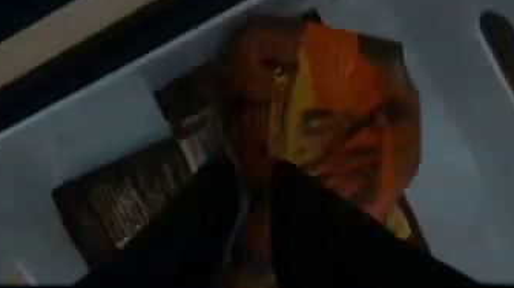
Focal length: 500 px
fingertip move to the brown packet near (129, 196) (cm):
4.0 left, 5.3 down, 8.5 forward
